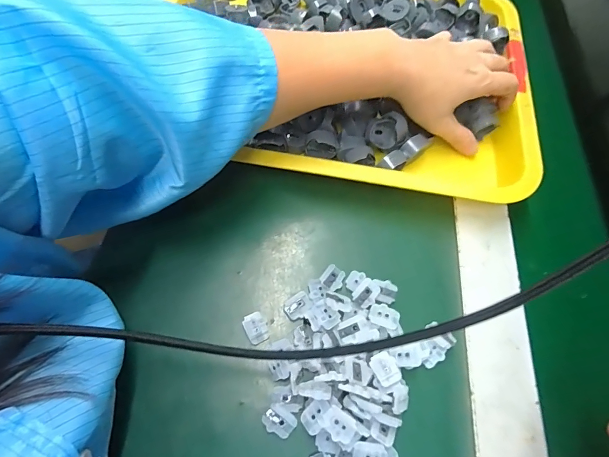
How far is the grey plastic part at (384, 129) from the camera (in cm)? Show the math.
Edge pixels: (365, 132), (408, 132)
Real size ≈ 4.0 cm
Size in the image = 408 - 365 = 43 px
Focal length ≈ 370 px
Distance from the camera = focal length · real size / size in the image = 370 · 4.0 / 43 = 34.4 cm
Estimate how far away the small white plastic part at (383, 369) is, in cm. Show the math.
Edge pixels: (377, 353), (393, 384)
Real size ≈ 2.4 cm
Size in the image = √((393 - 377)² + (384 - 353)²) = 35 px
Distance from the camera = focal length · real size / size in the image = 370 · 2.4 / 35 = 25.4 cm
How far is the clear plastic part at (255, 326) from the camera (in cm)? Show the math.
Edge pixels: (249, 314), (263, 342)
Real size ≈ 2.3 cm
Size in the image = √((263 - 249)² + (342 - 314)²) = 31 px
Distance from the camera = focal length · real size / size in the image = 370 · 2.3 / 31 = 27.5 cm
